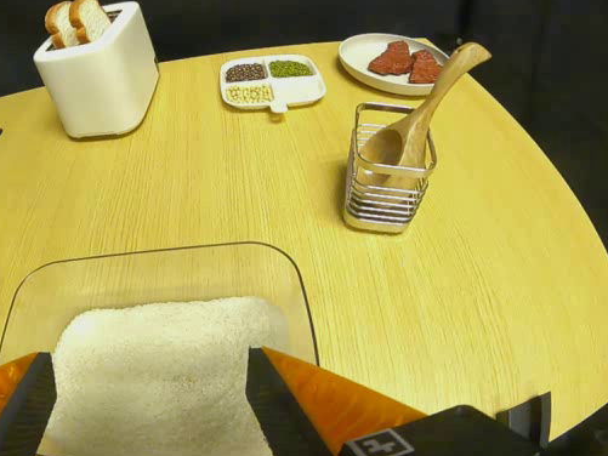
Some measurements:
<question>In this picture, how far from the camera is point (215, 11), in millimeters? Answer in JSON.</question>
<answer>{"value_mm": 687}</answer>
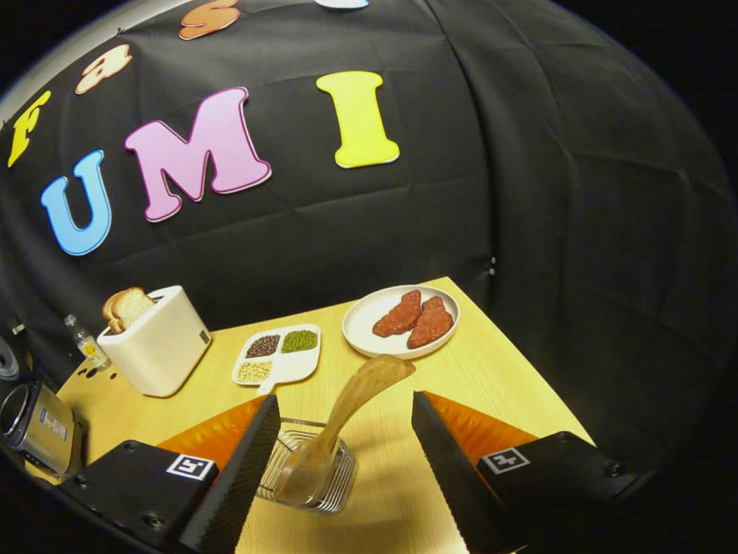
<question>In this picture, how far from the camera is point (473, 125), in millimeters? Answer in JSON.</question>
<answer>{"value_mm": 629}</answer>
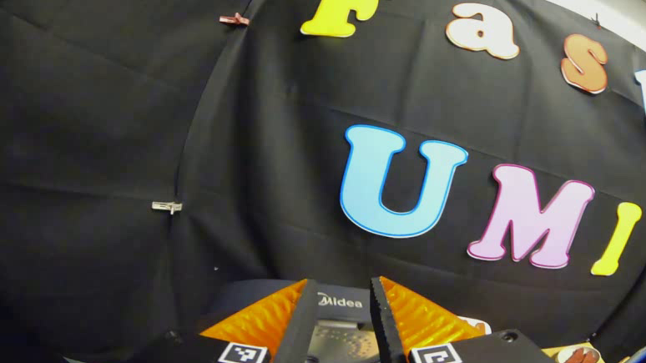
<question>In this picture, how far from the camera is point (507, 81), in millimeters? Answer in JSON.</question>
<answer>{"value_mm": 578}</answer>
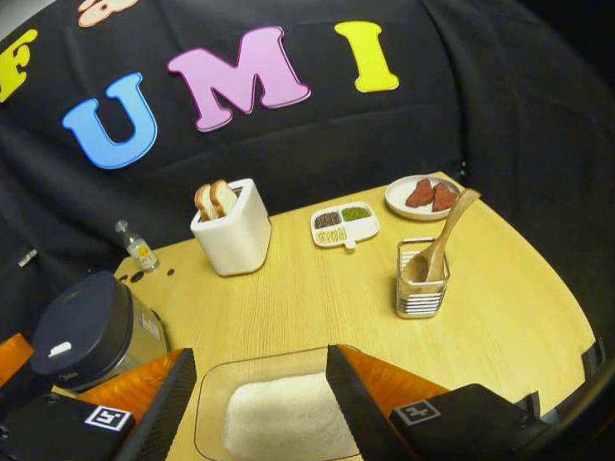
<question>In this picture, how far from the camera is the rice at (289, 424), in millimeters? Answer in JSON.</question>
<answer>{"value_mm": 257}</answer>
